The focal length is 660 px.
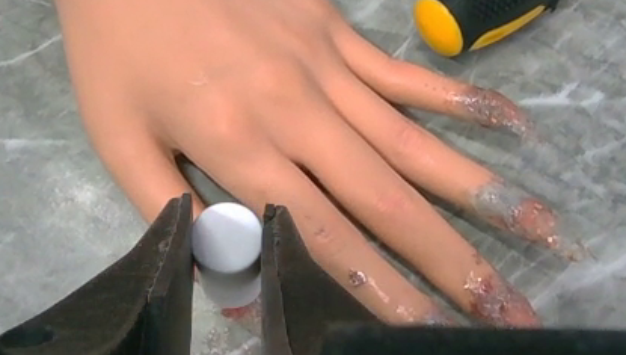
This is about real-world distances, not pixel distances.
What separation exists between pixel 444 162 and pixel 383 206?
0.077ft

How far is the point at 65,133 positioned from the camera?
213mm

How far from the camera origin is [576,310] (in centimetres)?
20.5

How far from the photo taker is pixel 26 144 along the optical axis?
21.2 cm

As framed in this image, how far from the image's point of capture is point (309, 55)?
19.4 centimetres

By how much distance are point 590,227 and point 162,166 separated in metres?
0.13

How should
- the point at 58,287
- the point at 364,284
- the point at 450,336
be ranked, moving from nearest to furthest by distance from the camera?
1. the point at 450,336
2. the point at 364,284
3. the point at 58,287

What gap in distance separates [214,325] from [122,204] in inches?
1.90

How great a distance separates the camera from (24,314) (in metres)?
0.20

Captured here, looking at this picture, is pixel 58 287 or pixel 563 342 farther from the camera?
pixel 58 287

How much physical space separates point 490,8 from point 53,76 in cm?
14.5

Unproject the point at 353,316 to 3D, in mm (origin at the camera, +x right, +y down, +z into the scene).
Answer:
(5, 17, 85)

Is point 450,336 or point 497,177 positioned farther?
point 497,177

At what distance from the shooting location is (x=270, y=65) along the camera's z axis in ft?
0.61

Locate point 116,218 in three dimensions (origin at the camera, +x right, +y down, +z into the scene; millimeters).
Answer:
(-63, 13, 207)

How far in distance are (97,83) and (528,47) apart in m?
0.14

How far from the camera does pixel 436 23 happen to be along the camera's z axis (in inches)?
7.97

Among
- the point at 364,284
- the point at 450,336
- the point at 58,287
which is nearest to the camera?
the point at 450,336

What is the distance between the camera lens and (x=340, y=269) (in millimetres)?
181

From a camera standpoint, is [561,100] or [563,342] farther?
[561,100]

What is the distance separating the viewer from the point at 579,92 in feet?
0.73

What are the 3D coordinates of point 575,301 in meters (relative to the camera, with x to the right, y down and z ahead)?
(0.078, 0.037, 0.205)

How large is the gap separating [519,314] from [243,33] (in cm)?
11.0
